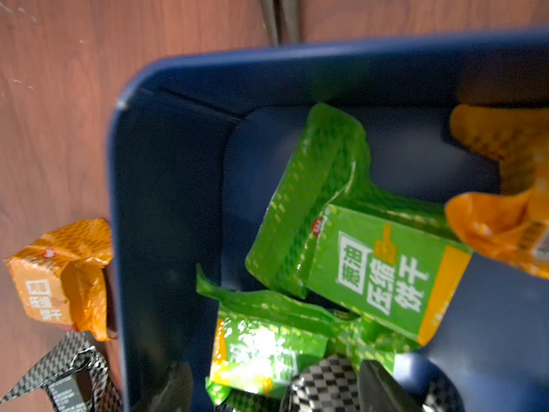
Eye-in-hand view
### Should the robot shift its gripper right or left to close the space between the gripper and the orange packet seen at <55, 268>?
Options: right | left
left

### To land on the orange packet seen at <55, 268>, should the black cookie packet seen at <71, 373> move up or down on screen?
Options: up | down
up

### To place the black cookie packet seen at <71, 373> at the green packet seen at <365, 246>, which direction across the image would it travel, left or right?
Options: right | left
right

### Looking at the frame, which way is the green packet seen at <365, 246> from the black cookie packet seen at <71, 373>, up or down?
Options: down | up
up

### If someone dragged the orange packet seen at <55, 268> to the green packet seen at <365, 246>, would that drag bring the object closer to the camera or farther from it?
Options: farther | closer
closer

